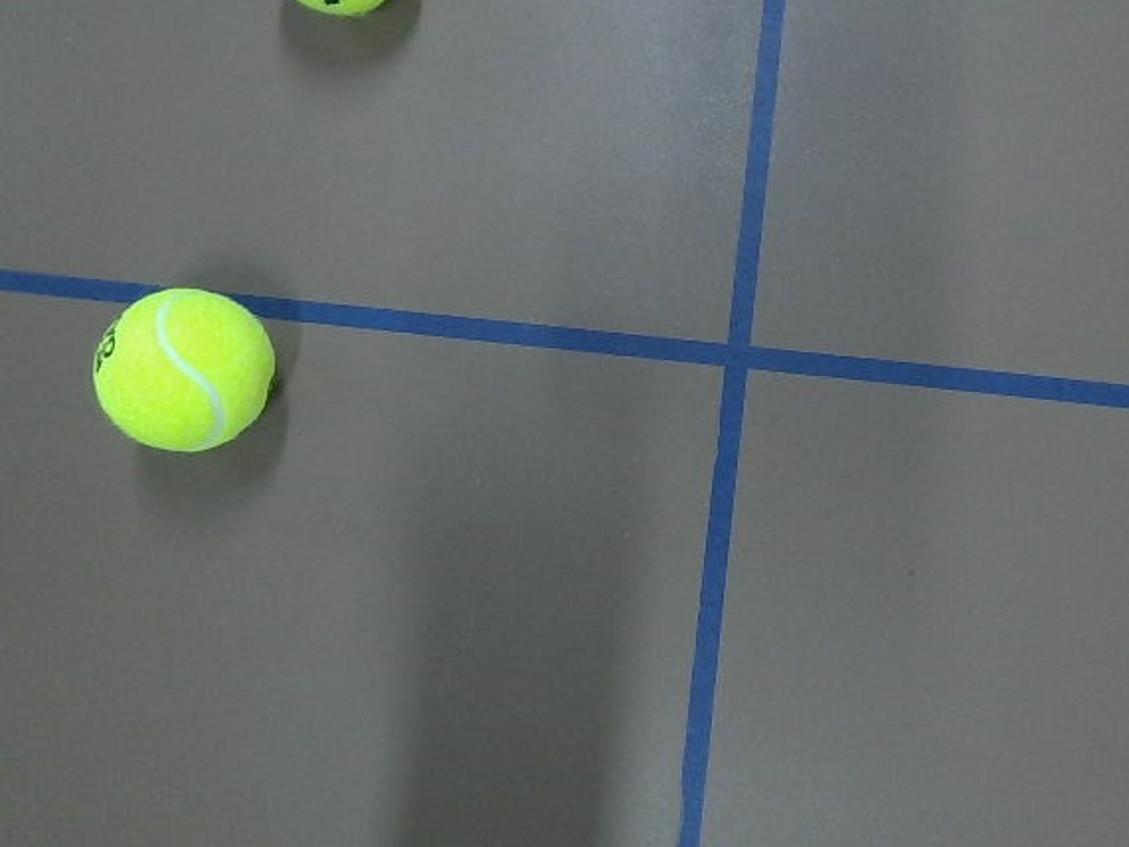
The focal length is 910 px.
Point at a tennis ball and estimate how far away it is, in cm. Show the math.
Pixel: (182, 367)
Edge pixels: (183, 289), (183, 450)
Apparent span = 450 - 289 = 161 px
Physical span ≈ 6.4 cm
Distance from the camera = focal length * physical span / apparent span = 910 * 6.4 / 161 = 36.2 cm
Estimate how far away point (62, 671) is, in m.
0.400
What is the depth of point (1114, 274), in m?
0.398
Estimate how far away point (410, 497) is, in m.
0.402
